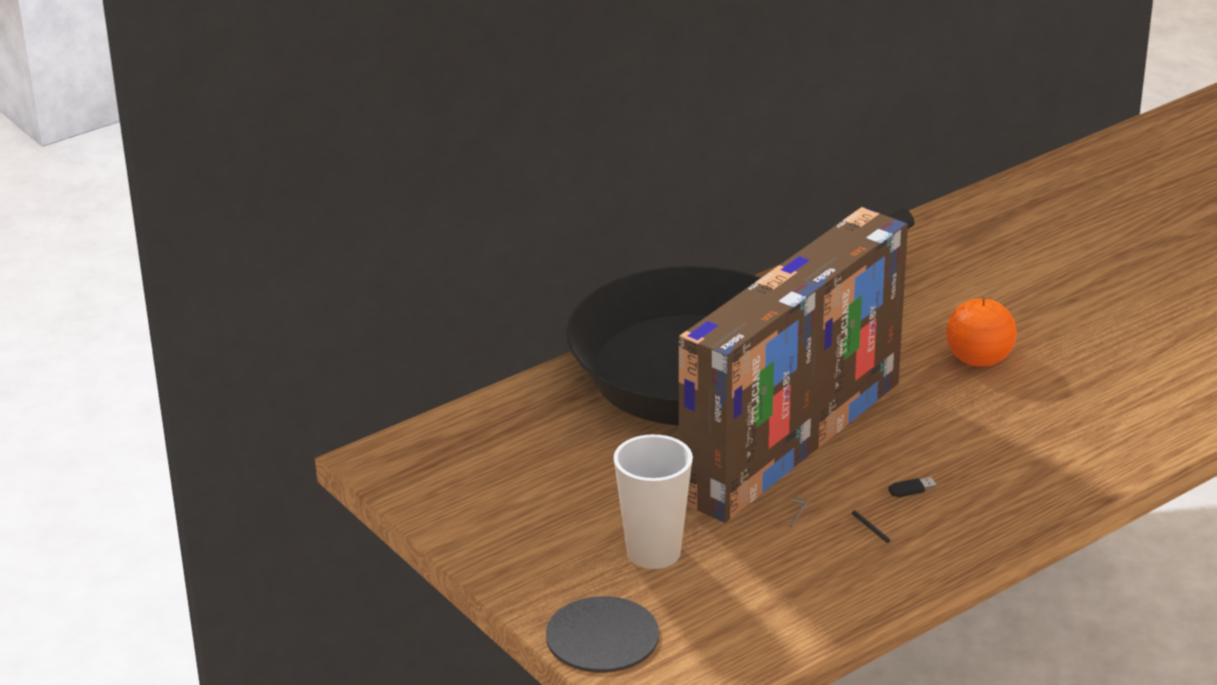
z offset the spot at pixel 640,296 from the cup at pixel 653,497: 0.38 m
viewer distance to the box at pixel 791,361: 2.13 m
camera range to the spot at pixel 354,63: 2.43 m
